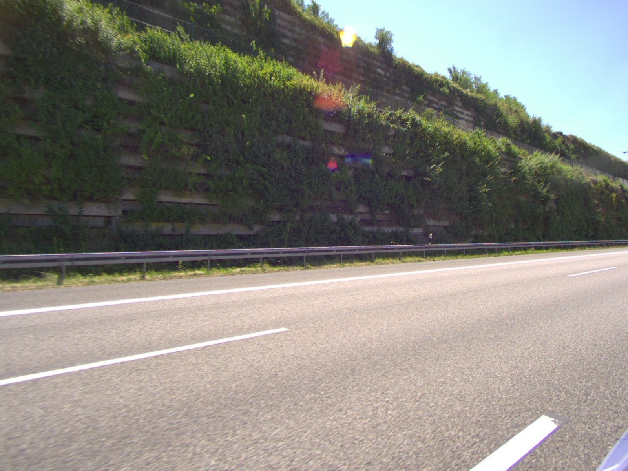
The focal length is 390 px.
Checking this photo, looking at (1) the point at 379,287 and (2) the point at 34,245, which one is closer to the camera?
(1) the point at 379,287

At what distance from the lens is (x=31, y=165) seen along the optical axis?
41.1ft

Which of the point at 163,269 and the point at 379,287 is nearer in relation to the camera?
the point at 379,287

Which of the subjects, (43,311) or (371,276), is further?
(371,276)

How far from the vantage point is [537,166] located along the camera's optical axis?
35.9m

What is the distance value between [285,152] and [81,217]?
375 inches

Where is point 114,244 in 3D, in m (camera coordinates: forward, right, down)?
(13.95, -6.96, 0.31)

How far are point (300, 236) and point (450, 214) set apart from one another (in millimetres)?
13422

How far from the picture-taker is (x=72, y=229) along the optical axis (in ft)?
44.2

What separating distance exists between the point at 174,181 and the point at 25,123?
479 cm

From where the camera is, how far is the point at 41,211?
42.7 feet

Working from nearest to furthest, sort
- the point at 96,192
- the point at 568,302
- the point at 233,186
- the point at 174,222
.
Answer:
the point at 568,302 < the point at 96,192 < the point at 174,222 < the point at 233,186

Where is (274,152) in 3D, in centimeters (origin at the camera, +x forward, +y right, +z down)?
(1838, -186, -375)

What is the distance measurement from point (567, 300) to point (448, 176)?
2031cm

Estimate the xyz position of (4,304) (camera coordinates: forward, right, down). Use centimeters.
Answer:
(770, -587, 126)

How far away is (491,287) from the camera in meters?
9.96

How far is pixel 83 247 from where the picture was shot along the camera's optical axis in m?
13.3

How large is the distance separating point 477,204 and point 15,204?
2670 cm

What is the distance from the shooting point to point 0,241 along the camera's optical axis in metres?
12.1

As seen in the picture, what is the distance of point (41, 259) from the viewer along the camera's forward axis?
1019 cm

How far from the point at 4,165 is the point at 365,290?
11.4 m

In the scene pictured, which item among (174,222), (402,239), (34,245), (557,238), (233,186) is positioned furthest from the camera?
(557,238)

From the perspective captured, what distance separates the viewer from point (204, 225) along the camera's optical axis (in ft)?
52.9
